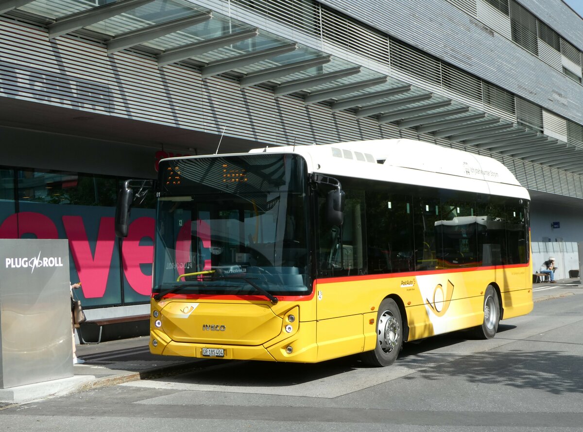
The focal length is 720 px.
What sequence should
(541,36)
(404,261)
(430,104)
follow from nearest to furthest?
(404,261) < (430,104) < (541,36)

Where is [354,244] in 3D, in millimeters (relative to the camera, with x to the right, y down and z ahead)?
(859, 392, 9703)

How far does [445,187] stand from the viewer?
1218cm

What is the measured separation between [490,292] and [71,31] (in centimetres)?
893

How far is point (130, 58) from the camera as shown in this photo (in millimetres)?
13289

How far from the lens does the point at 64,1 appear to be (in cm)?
1150

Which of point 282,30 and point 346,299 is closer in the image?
point 346,299

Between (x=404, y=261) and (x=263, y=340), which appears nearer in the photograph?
(x=263, y=340)

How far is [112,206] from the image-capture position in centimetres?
1563

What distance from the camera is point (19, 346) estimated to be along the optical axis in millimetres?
8398

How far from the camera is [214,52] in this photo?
14.4 m

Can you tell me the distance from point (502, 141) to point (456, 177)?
14425mm

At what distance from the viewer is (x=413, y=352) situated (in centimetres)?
1210

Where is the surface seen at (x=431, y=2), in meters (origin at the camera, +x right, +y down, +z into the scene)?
(4.72, -7.23, 24.20)

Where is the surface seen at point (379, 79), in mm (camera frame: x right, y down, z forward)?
(2034, -3154, 16516)

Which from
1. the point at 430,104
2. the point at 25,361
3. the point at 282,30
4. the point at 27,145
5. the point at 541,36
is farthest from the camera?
the point at 541,36

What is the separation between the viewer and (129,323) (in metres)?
14.6

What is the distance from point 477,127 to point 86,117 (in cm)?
1404

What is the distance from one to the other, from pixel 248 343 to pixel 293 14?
10.0m

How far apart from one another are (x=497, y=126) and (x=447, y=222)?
476 inches

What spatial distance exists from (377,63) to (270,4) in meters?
5.07

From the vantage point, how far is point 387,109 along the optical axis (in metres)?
19.3
